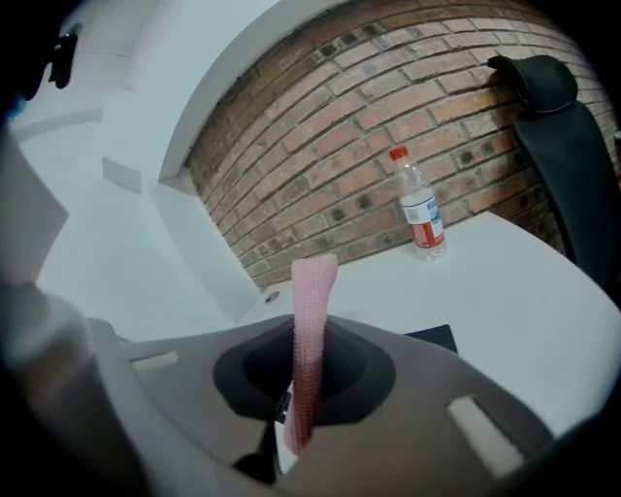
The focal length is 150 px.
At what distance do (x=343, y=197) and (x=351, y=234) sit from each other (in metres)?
0.106

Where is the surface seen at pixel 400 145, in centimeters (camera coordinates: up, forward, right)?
(23.0, 27.0, 20.6)

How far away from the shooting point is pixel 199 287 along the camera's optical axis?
19.19 inches

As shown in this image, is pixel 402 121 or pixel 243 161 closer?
pixel 402 121

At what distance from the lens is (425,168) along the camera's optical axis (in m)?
0.269

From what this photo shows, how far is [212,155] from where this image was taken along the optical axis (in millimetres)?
459

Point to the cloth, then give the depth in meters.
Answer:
[312,331], 0.079 meters

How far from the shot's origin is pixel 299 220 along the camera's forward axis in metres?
0.446

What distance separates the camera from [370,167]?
0.318m

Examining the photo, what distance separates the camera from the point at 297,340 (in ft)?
0.261

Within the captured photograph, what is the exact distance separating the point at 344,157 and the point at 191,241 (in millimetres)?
644

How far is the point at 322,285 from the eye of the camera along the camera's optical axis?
90mm

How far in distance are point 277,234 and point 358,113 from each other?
42.7 centimetres

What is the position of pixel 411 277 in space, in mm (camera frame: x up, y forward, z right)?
(-64, 251, 198)

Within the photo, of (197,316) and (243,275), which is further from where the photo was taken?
(243,275)

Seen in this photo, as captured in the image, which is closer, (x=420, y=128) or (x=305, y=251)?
(x=420, y=128)

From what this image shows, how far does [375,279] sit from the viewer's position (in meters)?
0.312

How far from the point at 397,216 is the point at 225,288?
0.685 meters
